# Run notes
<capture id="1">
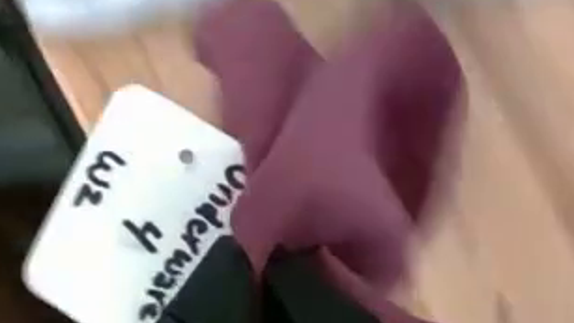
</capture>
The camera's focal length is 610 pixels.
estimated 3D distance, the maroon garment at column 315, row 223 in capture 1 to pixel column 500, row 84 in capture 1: 266 mm.
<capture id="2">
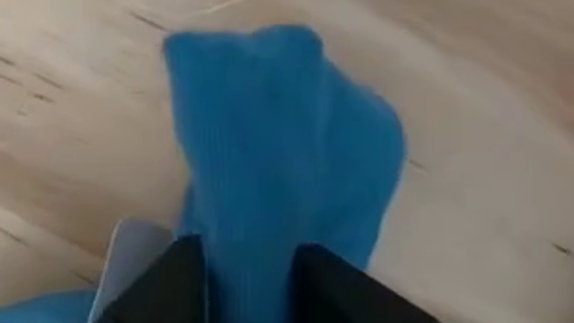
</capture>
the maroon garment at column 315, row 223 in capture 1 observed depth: 108 mm.
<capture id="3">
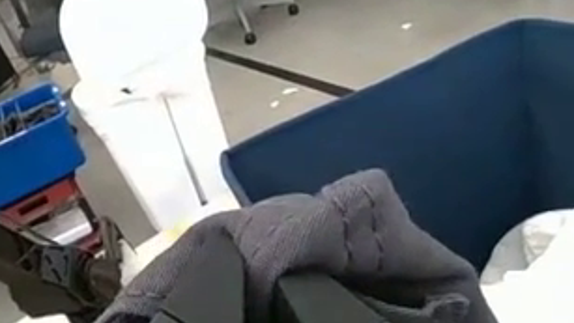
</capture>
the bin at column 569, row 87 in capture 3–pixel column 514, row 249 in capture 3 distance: 125 mm.
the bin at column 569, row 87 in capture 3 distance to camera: 459 mm.
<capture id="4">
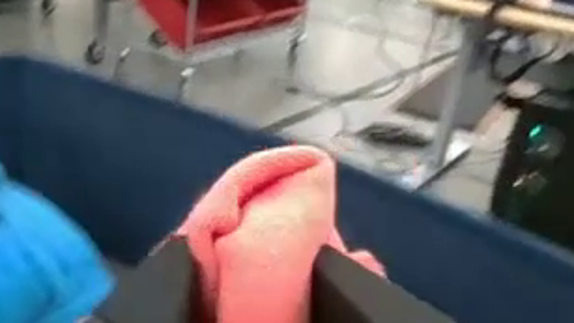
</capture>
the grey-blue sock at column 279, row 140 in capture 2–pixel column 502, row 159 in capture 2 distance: 71 mm.
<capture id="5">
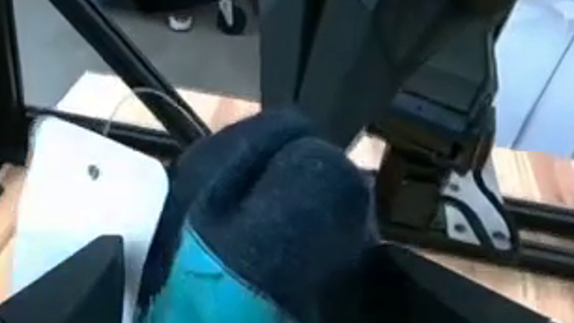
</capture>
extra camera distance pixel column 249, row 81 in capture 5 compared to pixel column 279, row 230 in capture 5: 2051 mm.
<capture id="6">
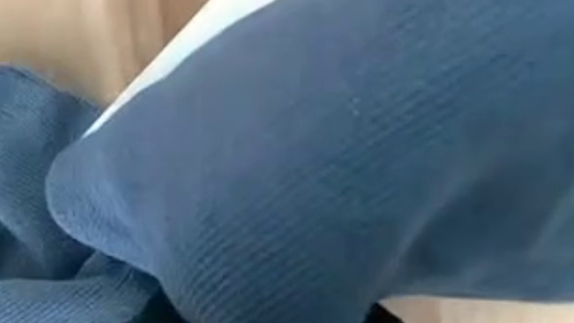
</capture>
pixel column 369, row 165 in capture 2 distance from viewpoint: 122 mm.
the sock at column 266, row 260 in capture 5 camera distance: 92 mm.
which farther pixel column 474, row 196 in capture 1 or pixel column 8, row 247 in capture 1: Pixel column 8, row 247 in capture 1.
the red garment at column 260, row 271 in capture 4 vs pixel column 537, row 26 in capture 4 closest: The red garment at column 260, row 271 in capture 4.
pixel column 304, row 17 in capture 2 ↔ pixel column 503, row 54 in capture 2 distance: 46 mm.
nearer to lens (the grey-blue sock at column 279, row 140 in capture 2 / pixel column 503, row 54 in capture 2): The grey-blue sock at column 279, row 140 in capture 2.
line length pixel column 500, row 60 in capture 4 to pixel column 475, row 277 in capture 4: 2217 mm.
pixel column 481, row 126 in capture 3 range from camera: 482 mm.
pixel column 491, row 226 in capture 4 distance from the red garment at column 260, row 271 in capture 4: 178 mm.
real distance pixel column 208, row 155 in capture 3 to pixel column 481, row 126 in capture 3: 1582 mm.
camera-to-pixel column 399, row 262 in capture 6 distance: 82 mm.
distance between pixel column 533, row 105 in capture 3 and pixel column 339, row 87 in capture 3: 2209 mm.
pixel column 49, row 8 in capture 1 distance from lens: 343 mm.
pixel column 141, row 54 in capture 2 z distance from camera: 141 mm.
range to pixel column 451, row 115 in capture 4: 2574 mm.
